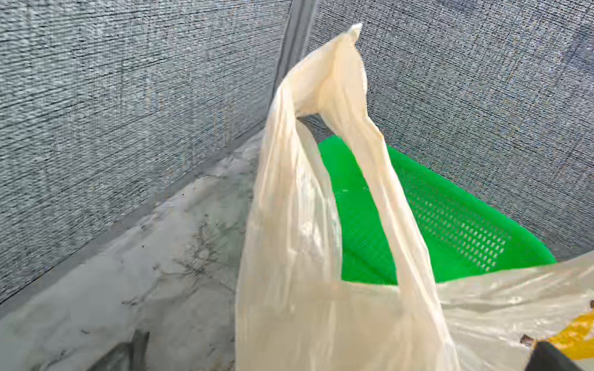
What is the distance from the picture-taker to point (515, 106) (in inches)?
26.84

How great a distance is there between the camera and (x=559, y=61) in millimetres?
620

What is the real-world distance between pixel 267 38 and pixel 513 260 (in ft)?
1.771

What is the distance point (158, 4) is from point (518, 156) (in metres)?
0.657

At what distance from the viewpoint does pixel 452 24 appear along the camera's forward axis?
2.184ft

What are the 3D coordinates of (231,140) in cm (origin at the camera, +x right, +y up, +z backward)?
(-11.9, 8.2, -73.9)

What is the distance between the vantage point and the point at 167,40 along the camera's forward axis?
1.588 ft

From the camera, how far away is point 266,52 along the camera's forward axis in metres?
0.737

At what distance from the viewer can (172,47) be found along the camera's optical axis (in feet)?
1.625

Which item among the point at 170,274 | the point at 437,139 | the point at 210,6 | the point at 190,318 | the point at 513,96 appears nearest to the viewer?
the point at 190,318

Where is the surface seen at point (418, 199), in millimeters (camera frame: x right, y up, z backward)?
(205, -20, -646)

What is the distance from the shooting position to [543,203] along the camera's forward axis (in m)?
0.736

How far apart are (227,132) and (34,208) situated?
349mm

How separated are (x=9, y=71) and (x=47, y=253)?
19.8 cm

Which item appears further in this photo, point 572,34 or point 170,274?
point 572,34

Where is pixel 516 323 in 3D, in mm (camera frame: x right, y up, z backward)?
(125, -72, -224)

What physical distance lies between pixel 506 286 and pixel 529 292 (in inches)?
0.49

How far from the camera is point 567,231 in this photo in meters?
0.740

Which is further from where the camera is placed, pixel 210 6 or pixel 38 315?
pixel 210 6

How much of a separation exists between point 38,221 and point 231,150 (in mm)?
327

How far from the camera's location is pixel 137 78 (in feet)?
1.524

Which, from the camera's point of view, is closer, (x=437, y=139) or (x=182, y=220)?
(x=182, y=220)

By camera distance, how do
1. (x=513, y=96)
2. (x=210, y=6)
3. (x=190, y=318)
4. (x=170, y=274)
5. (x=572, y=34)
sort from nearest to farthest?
(x=190, y=318) → (x=170, y=274) → (x=210, y=6) → (x=572, y=34) → (x=513, y=96)
